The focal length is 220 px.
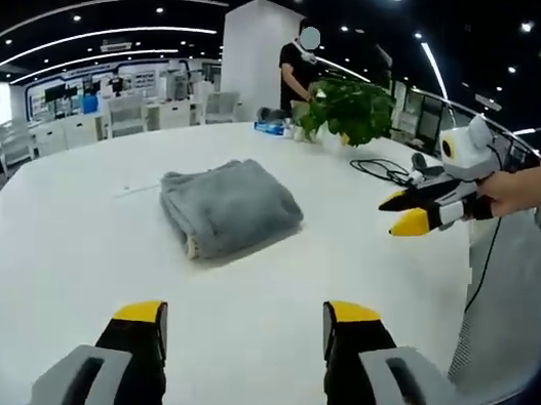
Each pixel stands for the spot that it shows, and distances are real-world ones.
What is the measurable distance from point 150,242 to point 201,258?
0.082 m

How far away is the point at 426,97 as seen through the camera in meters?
4.449

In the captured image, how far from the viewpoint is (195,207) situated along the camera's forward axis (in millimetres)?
274

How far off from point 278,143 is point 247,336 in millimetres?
748

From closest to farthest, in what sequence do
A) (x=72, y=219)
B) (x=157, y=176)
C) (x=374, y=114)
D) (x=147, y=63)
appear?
(x=72, y=219) → (x=157, y=176) → (x=374, y=114) → (x=147, y=63)

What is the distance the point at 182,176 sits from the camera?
14.15 inches

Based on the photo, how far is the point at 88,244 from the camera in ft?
0.760

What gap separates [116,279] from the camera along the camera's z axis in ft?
0.649

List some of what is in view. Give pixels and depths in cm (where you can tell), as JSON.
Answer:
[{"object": "folded towel", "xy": [228, 206], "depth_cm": 29.3}, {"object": "worktop", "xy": [56, 233]}]

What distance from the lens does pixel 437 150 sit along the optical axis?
4.612 m

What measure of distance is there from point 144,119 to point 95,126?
617mm

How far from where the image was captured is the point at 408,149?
139.3 cm

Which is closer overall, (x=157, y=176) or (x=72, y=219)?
(x=72, y=219)

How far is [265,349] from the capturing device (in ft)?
0.545

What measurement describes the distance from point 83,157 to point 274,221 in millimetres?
720

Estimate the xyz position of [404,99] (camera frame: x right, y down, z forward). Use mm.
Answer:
(3982, -2971, 4945)

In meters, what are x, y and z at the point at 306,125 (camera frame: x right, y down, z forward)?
(0.137, -0.288, 0.776)

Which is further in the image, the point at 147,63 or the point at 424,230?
the point at 147,63
